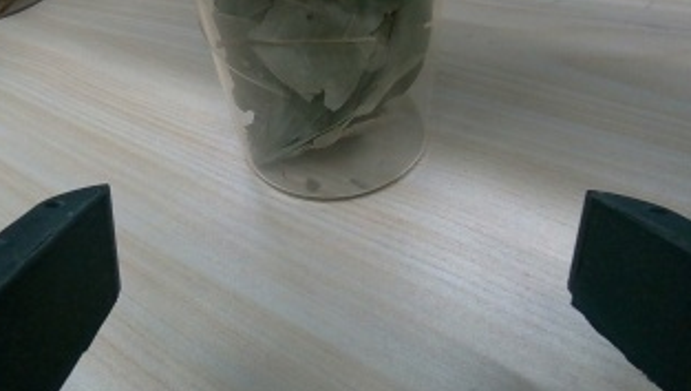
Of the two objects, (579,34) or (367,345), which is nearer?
(367,345)

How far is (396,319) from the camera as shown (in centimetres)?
12.5

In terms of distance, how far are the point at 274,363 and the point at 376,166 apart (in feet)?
0.203

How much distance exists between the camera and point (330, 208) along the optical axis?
14.8 centimetres

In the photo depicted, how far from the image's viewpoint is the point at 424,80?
13.9 cm

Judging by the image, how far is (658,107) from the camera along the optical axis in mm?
166

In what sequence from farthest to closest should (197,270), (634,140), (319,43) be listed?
(634,140), (197,270), (319,43)

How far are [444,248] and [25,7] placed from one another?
0.875ft

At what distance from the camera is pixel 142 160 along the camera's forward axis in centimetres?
16.7

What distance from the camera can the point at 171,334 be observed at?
4.93 inches

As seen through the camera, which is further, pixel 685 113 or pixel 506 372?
pixel 685 113

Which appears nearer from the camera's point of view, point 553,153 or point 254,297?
point 254,297

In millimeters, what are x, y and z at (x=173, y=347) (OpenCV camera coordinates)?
(-45, 40, 123)

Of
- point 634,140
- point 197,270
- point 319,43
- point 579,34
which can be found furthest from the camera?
point 579,34

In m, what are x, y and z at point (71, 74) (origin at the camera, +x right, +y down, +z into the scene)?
(-0.125, -0.055, 0.205)

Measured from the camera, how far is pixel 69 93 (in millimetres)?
196

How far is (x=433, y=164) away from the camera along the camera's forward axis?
0.157 metres

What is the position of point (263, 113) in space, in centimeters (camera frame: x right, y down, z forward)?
(-2.3, -2.3, 13.1)

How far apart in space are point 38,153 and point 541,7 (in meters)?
0.213

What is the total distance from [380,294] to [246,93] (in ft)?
0.213

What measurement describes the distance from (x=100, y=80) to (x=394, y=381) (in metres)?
0.174

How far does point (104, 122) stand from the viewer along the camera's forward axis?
181 millimetres

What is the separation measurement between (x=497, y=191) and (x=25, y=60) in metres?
0.221
